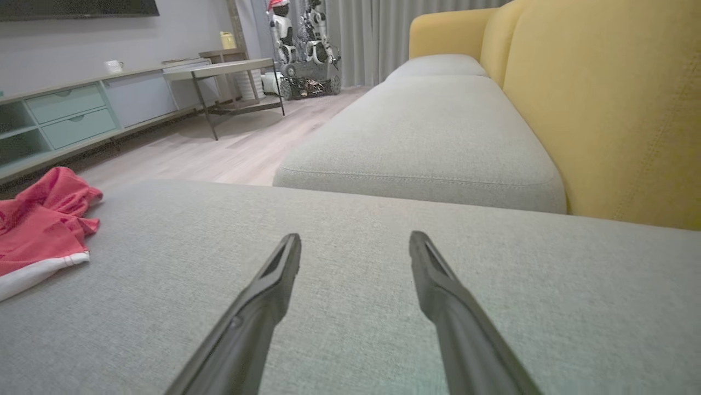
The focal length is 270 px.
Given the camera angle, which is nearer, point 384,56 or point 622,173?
point 622,173

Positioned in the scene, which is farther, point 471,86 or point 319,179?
point 471,86

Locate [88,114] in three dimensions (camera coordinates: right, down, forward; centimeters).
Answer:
(-165.8, -66.2, 163.5)

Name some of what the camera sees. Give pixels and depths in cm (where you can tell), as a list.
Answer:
- yellow backrest (619, 109): 35.1 cm
- low cabinet (65, 114): 152.2 cm
- garment (38, 231)

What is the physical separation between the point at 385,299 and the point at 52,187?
457mm

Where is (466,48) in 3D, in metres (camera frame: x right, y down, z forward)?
(0.961, -1.421, 2.206)

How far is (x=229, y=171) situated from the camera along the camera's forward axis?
1430 mm

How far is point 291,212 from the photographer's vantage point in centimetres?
32.1

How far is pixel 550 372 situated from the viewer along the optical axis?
0.472 feet

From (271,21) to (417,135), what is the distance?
348.2cm

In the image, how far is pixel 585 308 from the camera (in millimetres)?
175

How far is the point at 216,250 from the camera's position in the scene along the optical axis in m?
0.265

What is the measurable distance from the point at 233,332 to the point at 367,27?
3.789 metres

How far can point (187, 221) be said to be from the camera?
0.322m

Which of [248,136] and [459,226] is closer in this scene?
[459,226]

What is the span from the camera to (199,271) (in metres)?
0.240

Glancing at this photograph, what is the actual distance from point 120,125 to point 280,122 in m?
1.099

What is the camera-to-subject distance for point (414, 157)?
496 mm
